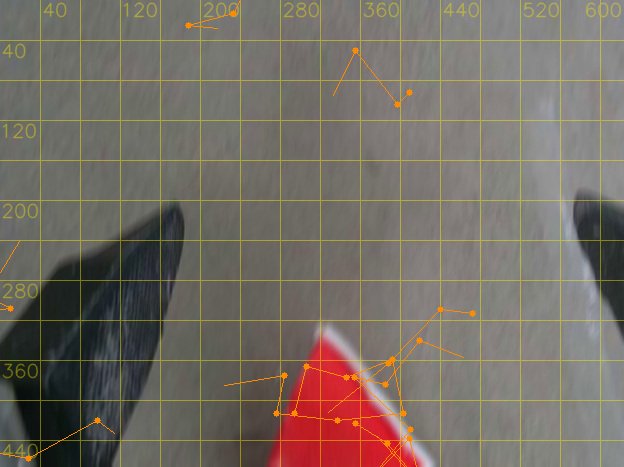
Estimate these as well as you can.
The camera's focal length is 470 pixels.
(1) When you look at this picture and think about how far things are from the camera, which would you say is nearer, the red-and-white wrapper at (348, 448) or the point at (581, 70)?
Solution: red-and-white wrapper at (348, 448)
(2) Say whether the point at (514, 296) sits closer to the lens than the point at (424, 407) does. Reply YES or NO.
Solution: NO.
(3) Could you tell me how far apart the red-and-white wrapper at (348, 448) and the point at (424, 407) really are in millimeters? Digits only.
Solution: 70
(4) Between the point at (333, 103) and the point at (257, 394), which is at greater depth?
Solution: point at (333, 103)
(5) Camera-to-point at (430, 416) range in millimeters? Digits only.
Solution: 277
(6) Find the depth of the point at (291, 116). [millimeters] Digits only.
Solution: 271
